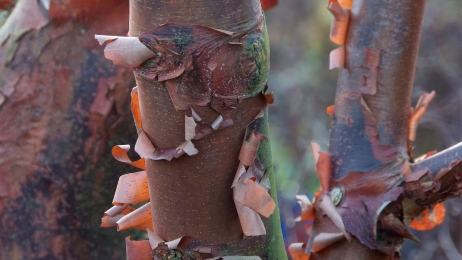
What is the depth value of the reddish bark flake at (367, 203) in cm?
Maybe 48.0 cm.
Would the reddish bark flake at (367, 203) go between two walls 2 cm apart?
No.
